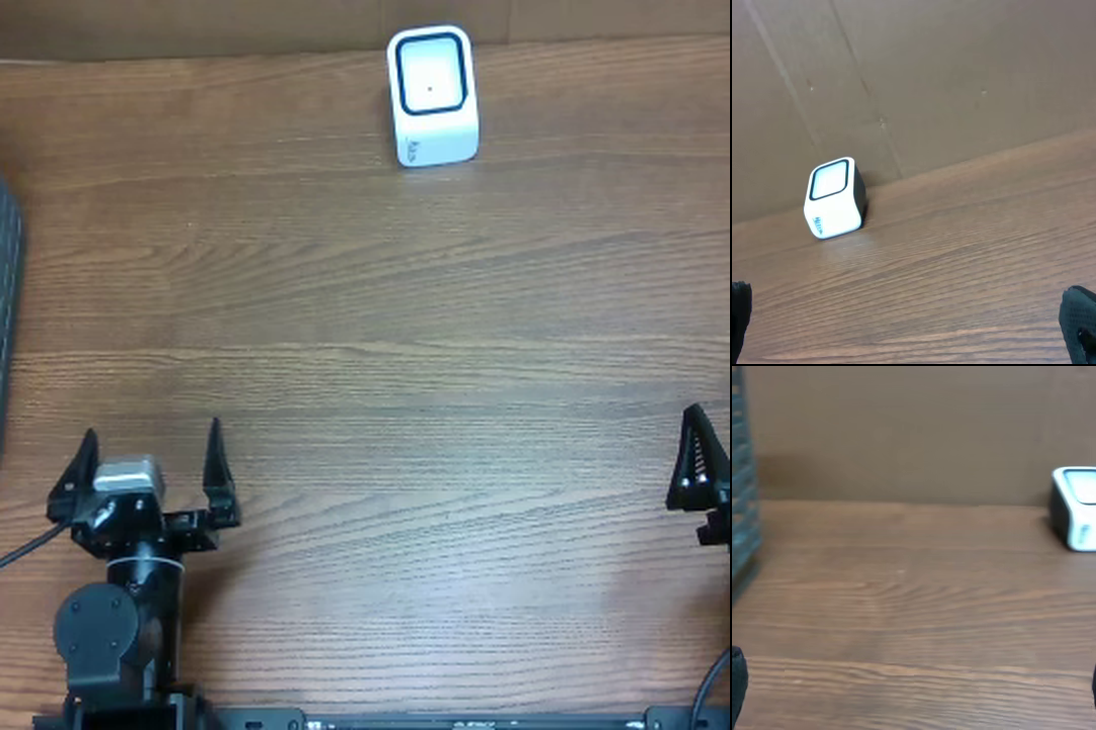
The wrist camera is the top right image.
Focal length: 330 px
(1) How far must the fingertips go to be at the scanner at (833, 198)? Round it.
Solution: About 45 centimetres
